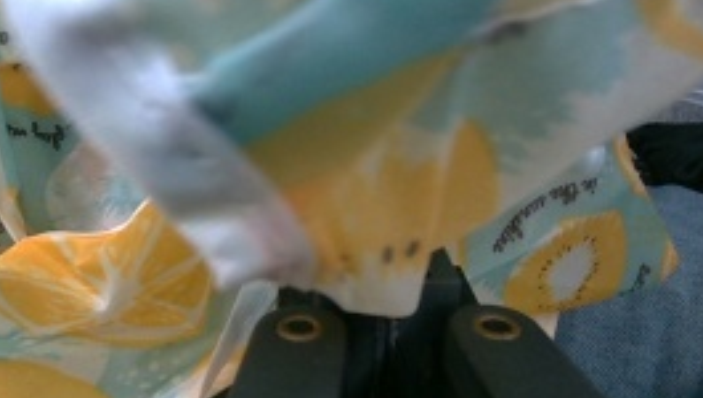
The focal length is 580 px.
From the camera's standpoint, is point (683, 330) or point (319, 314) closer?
point (319, 314)

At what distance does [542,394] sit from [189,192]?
4.4cm

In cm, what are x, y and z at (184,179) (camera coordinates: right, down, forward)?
(-1.9, -0.2, 6.3)

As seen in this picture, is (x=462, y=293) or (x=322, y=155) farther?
(x=462, y=293)

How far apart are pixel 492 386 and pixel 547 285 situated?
140 mm

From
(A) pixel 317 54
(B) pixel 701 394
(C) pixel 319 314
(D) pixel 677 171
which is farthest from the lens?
(D) pixel 677 171

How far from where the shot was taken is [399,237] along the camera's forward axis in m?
0.07

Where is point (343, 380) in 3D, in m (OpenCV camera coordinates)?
(-0.001, 0.021, 0.066)

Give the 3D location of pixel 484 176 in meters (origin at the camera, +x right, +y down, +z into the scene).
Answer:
(0.016, -0.003, 0.071)

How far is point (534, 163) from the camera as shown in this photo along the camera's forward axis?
7.0cm

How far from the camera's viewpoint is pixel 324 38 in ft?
0.18

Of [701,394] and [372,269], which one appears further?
[701,394]

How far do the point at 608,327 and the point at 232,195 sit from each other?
29.4cm

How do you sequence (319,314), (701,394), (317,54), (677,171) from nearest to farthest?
(317,54), (319,314), (701,394), (677,171)

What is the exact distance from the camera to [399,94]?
0.06m

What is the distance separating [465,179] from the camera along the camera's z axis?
7.0 centimetres

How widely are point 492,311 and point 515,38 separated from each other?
0.124ft

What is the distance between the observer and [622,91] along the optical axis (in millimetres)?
64

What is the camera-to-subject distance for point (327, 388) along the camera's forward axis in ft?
0.21

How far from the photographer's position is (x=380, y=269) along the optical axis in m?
0.08

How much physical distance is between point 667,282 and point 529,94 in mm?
302

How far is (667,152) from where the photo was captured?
446 millimetres
